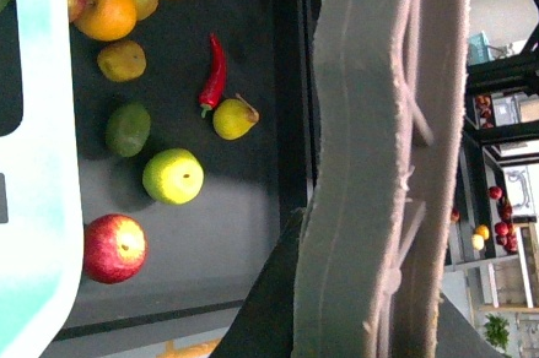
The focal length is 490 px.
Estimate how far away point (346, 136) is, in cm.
6.5
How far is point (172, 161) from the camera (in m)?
0.665
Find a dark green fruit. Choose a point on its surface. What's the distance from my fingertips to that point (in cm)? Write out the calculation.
Where the fingertips would meet: at (330, 226), depth: about 10.2 cm
Dark green fruit: at (129, 124), depth: about 62.4 cm
Forward = object depth - fingertip depth = 62.4 - 10.2 = 52.2 cm
Right of the fingertips: about -21.1 cm
Down from the fingertips: about -2.0 cm
Straight-line distance = sqrt(forward^2 + right^2 + down^2) = sqrt(52.2^2 + (-21.1)^2 + (-2.0)^2) = 56.3 cm
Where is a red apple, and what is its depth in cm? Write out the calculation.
Position in the image: (114, 240)
Opposite edges: (115, 213), (115, 282)
Apparent size = 282 - 213 = 69 px
Real size: about 7.8 cm
Distance from the camera = focal length * real size / apparent size = 490 * 7.8 / 69 = 55.4 cm
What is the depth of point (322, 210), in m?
0.066
